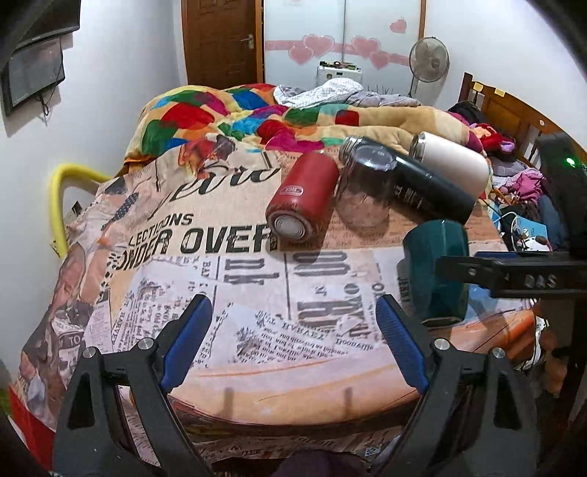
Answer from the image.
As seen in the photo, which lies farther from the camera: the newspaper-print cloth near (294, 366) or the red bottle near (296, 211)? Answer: The red bottle is more distant.
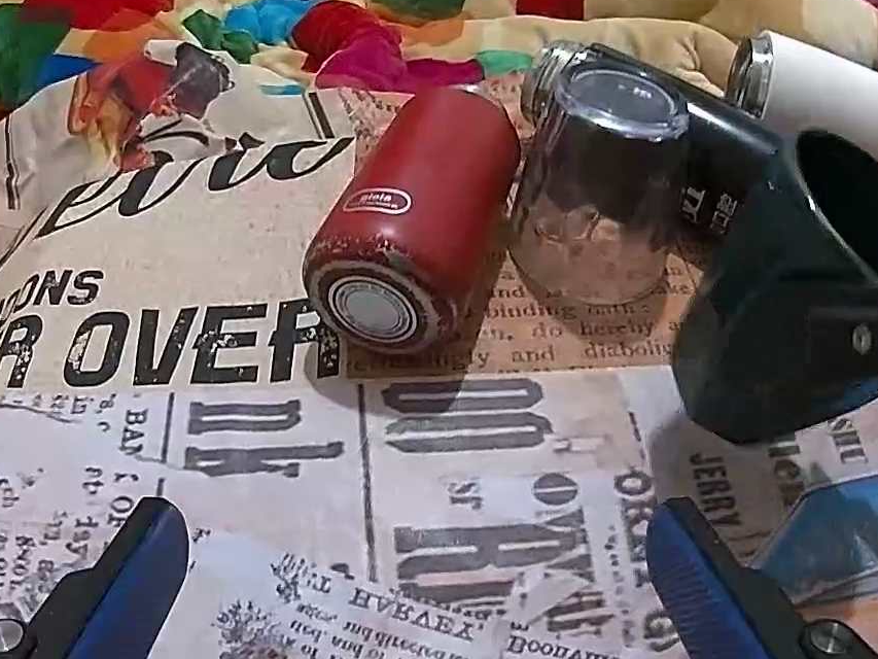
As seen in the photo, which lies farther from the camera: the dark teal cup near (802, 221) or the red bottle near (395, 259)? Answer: The red bottle is more distant.
